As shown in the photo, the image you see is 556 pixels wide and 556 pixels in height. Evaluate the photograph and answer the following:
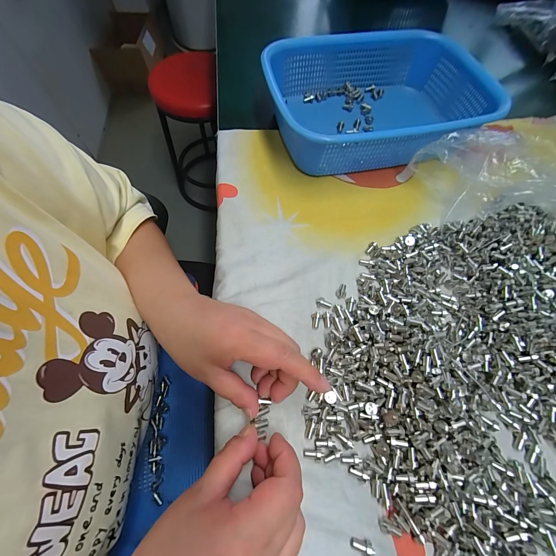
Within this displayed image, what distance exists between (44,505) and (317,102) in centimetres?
52.9

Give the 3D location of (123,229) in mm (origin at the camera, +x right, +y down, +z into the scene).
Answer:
(-163, -52, 286)

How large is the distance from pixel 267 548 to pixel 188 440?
260mm

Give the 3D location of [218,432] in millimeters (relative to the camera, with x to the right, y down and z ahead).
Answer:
(-50, 130, 229)

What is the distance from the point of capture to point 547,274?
286 mm

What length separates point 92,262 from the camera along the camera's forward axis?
0.223m

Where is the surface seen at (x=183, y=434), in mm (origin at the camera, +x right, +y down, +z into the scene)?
(-130, 216, 374)

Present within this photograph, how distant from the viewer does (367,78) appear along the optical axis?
417mm

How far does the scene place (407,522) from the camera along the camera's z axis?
0.203 meters

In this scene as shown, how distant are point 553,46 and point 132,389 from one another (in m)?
0.809

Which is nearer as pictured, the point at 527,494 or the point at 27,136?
the point at 27,136

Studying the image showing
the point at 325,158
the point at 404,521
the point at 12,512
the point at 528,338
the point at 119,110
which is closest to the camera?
the point at 12,512

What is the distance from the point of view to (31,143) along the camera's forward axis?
0.188m

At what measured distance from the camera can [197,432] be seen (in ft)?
1.242

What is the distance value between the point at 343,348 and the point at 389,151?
243mm

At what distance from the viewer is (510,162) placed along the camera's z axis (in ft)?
0.961

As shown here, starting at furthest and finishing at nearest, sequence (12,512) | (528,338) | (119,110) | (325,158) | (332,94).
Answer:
(119,110)
(332,94)
(325,158)
(528,338)
(12,512)

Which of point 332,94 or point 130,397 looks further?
point 332,94

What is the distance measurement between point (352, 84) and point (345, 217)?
246mm

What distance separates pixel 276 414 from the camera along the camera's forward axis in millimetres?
233

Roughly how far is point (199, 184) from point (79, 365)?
113.8 centimetres

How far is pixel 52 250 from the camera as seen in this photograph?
187mm

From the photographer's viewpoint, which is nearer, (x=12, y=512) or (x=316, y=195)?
(x=12, y=512)
